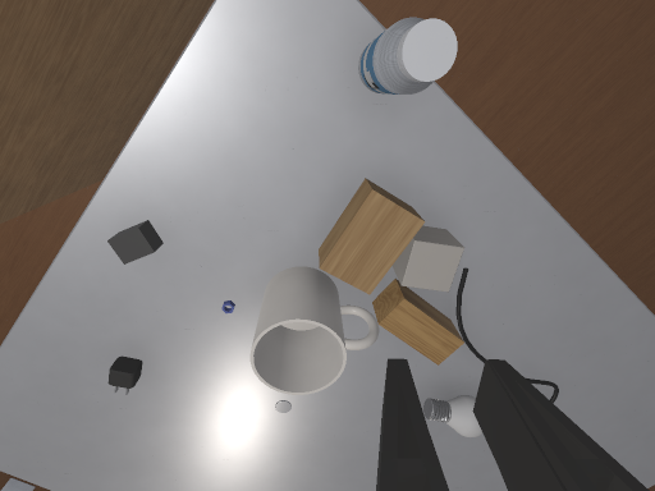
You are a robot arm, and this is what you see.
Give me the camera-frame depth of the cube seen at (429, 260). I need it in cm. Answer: 33.8
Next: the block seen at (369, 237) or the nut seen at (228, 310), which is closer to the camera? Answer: block
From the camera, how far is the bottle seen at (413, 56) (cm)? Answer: 19.1
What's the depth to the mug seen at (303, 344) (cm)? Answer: 39.7
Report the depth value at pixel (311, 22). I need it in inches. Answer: 11.8
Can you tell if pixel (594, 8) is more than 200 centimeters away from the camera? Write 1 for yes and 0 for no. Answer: 0
